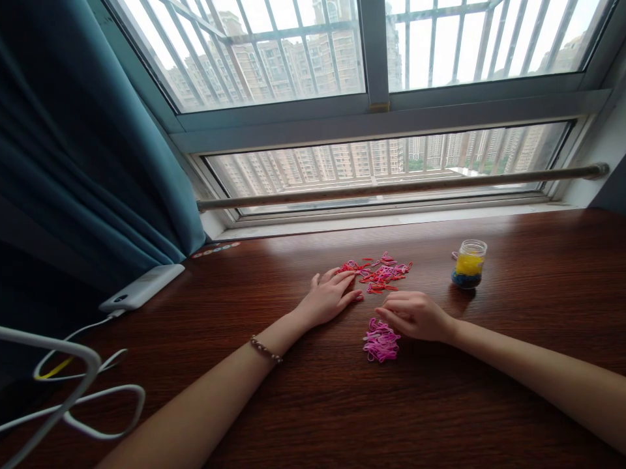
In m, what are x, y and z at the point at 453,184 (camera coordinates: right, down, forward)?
(0.384, -0.186, 0.487)

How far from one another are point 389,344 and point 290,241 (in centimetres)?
46.1

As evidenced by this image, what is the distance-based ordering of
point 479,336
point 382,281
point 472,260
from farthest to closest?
point 382,281 → point 472,260 → point 479,336

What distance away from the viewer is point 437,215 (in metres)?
0.619

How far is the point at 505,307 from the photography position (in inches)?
10.38

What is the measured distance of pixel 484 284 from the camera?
0.315m

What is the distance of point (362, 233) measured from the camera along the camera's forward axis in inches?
24.82

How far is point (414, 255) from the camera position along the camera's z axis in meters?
0.440

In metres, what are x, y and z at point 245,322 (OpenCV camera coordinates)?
(-0.113, 0.203, 0.397)

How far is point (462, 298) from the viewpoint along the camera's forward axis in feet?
1.017

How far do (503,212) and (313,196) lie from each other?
0.620 meters

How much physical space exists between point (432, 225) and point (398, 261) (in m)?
0.273

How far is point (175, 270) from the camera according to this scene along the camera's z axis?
0.615 meters

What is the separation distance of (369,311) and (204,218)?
639mm

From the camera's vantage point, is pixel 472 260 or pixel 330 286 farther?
pixel 330 286

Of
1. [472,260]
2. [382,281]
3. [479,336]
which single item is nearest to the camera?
[479,336]

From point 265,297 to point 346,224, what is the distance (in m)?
0.378

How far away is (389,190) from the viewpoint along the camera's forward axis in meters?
0.530

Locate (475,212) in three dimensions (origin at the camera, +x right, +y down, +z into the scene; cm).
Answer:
(54.0, -9.9, 57.8)

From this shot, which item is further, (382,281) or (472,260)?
(382,281)

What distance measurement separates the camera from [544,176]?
418mm

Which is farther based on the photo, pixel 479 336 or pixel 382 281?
pixel 382 281

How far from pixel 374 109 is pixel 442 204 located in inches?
17.79
